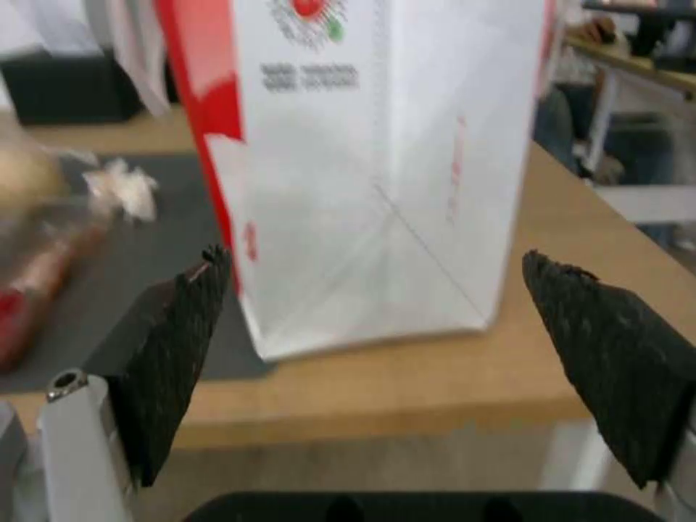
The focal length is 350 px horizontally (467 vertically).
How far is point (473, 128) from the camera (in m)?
0.24
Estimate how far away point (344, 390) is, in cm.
27.6
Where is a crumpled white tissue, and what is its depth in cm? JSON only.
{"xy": [123, 190], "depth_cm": 44.1}
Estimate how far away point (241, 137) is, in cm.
23.1
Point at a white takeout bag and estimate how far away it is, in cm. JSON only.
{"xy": [378, 167], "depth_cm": 24.0}
